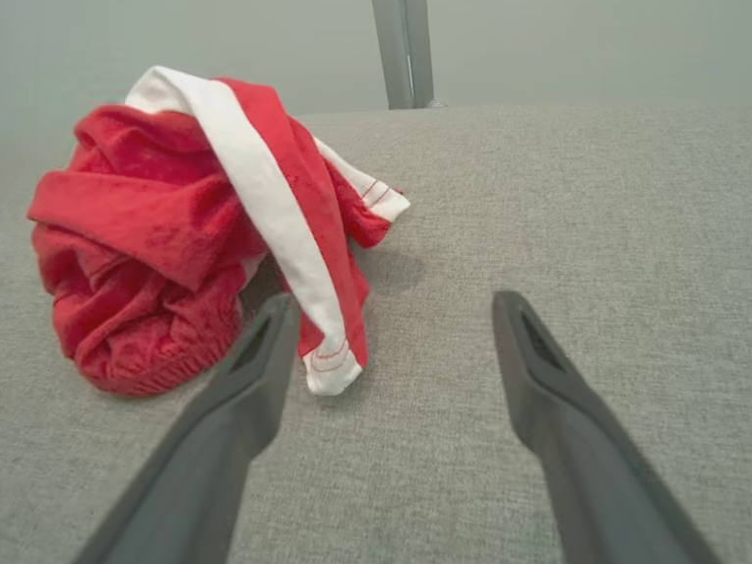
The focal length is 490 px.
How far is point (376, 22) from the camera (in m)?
0.676
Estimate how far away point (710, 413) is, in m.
0.162
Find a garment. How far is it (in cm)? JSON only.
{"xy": [142, 241], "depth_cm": 17.2}
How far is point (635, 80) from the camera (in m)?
0.647
